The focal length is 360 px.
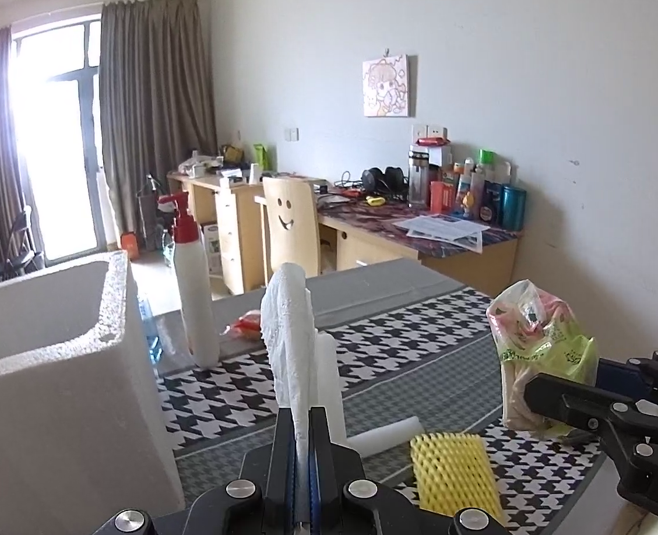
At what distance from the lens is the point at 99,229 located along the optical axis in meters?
3.220

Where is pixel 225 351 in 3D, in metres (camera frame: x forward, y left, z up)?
(0.420, 0.127, -0.102)

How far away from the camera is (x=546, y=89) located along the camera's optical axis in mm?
936

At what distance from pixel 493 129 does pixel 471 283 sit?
24.46 inches

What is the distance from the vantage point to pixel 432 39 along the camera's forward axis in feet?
4.086

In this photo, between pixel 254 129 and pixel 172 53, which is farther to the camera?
pixel 172 53

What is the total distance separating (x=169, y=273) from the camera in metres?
2.677

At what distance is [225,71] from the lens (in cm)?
301.7

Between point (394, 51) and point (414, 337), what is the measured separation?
57.91 inches

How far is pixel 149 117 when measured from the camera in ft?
10.198

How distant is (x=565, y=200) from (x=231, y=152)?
8.595 feet

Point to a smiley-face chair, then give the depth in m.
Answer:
(290, 228), 1.301 m

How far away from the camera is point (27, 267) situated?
2.316 m

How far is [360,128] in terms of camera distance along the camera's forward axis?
175.2cm

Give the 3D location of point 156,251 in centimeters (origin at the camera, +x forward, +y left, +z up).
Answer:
(313.2, 162.1, 19.5)

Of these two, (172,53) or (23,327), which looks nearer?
(23,327)

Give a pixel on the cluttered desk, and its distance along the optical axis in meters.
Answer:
(443,245), 0.879 meters

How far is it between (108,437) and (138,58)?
3.930 metres

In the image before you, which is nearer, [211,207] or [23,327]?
[23,327]
